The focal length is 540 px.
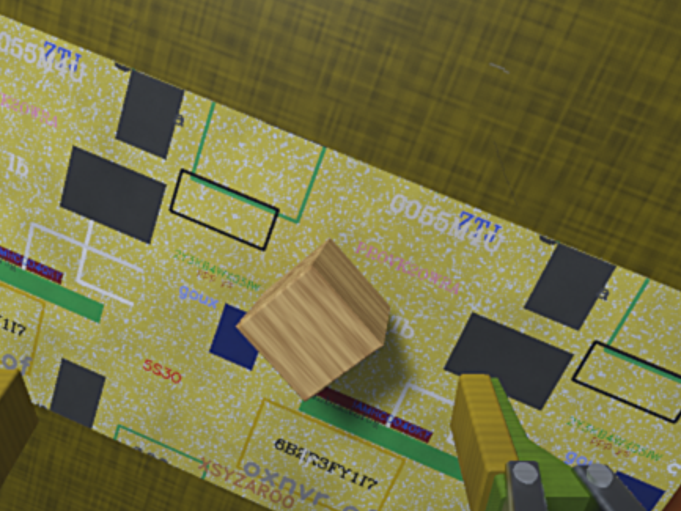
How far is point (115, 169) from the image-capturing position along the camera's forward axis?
0.28 m

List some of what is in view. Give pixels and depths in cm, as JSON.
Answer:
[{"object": "block", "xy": [318, 321], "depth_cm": 23.3}]

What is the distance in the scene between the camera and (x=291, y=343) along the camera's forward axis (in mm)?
238

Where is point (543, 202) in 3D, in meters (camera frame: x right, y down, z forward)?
(0.094, -0.025, 0.252)

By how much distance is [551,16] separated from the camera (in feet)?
0.75

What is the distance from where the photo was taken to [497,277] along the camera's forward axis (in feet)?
0.86

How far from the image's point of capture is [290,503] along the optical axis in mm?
322

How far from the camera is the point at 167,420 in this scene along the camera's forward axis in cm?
31.9

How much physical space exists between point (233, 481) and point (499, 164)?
235 millimetres

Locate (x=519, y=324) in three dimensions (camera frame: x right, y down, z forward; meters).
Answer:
(0.088, 0.034, 0.268)

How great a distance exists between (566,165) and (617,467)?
159 mm

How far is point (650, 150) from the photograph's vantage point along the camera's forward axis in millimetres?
238

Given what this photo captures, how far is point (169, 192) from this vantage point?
277 mm
